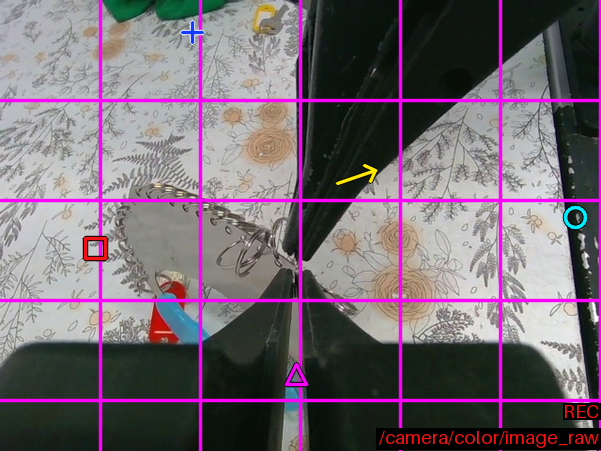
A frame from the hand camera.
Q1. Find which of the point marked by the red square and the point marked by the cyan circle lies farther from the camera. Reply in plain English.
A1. That would be the point marked by the red square.

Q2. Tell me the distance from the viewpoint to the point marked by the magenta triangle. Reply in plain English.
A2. It's 229 mm away.

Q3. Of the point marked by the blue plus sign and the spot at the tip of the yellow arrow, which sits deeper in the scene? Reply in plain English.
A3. Probably the point marked by the blue plus sign.

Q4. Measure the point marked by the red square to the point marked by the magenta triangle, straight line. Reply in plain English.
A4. About 194 mm.

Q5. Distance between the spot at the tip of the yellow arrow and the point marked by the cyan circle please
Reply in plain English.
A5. About 229 mm apart.

